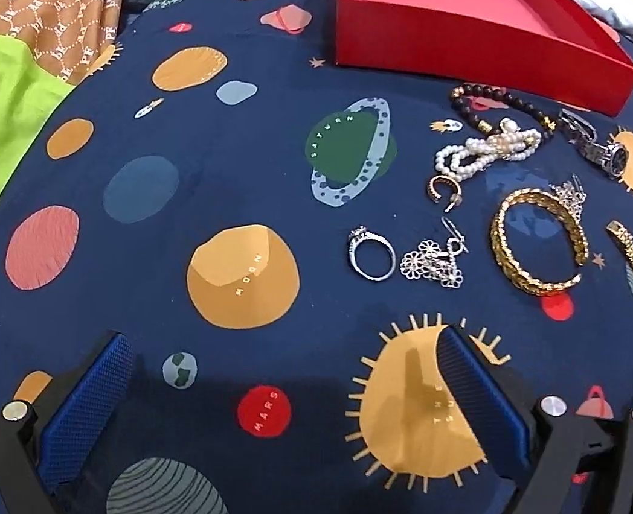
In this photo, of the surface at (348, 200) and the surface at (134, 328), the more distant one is the surface at (348, 200).
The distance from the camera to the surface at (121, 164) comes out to 6.9 in.
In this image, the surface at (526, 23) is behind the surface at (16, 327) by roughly 6.0 in.
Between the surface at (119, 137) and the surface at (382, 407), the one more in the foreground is the surface at (382, 407).
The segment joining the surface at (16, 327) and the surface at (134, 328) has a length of 2.6 in.
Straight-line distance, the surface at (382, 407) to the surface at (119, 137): 7.6 in.
